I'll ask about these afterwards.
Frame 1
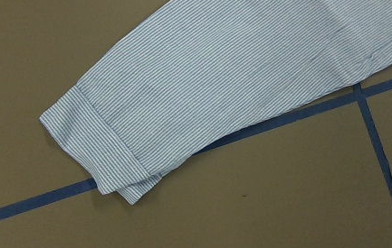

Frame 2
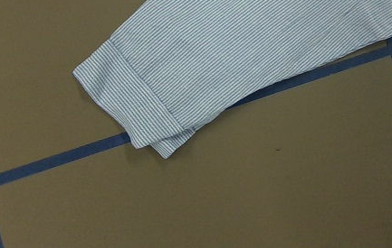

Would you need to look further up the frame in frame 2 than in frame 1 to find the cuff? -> Yes.
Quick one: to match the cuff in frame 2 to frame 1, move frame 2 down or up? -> Down.
